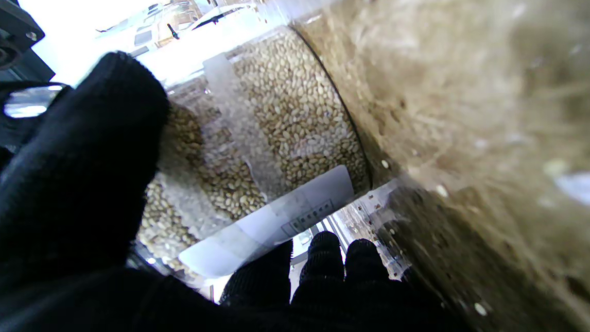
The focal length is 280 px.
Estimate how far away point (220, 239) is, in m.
0.087
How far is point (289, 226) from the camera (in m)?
0.093
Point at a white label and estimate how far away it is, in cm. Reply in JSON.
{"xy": [284, 213], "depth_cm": 9.0}
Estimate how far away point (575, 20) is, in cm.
2.4
